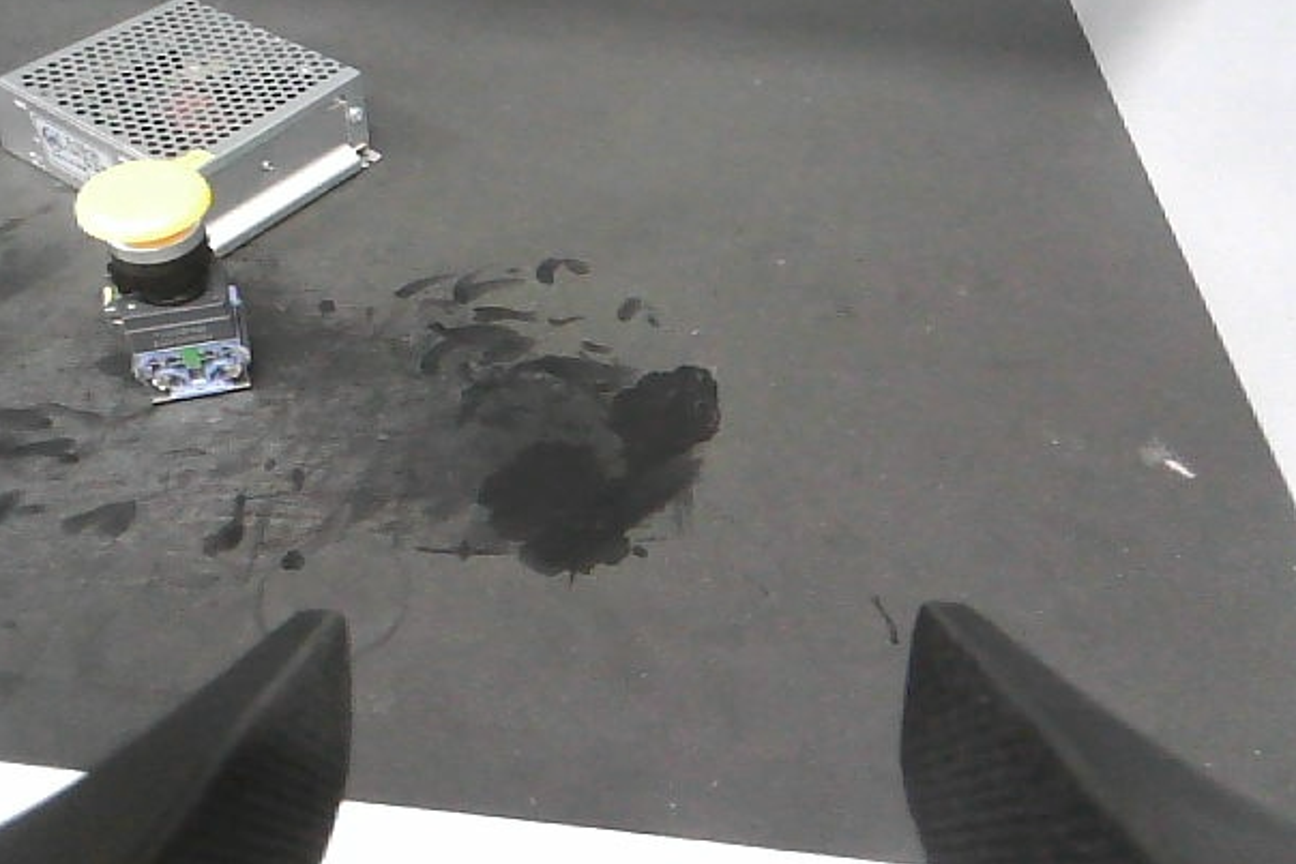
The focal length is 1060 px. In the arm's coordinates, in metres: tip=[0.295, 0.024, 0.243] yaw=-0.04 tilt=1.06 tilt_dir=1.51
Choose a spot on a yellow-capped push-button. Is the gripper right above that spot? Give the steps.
Yellow-capped push-button: at (146, 202)
Going straight down, the gripper lands: below the picture
Gap right in the picture ≈ -0.141 m
Gap up in the picture ≈ 0.203 m
Picture right, in the arm's axes = (cos(yaw), sin(yaw)) = (cos(-0.04), sin(-0.04)) = (0.999, -0.040)
Picture up, in the arm's axes = (-sin(yaw), cos(yaw)) = (0.040, 0.999)
Move = gap right × picture right + gap up × picture up = -0.141 × (0.999, -0.040) + 0.203 × (0.040, 0.999) = (-0.133, 0.208) m
Target = tip + move = (0.295, 0.024) + (-0.133, 0.208) = (0.162, 0.232) m
Length of the move = √((-0.133)² + 0.208²) = 0.247 m
Lined up (within 0.02 m)? 0.247 ≥ 0.02, so no
